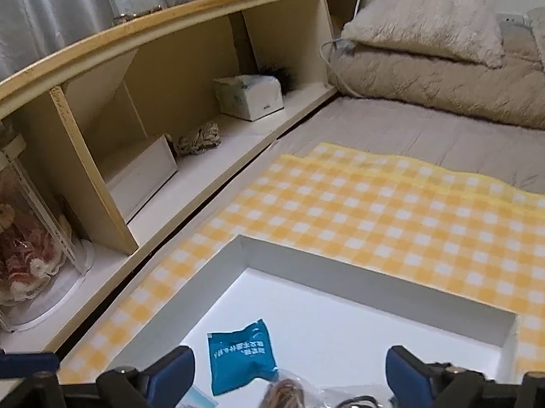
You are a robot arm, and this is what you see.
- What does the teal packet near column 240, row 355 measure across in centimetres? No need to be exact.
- 6 centimetres.
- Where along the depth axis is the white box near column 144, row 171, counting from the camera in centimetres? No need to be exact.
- 57 centimetres.
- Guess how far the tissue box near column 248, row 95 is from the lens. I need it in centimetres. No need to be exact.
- 73 centimetres.
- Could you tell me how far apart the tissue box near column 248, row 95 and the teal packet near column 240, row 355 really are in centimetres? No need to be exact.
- 58 centimetres.
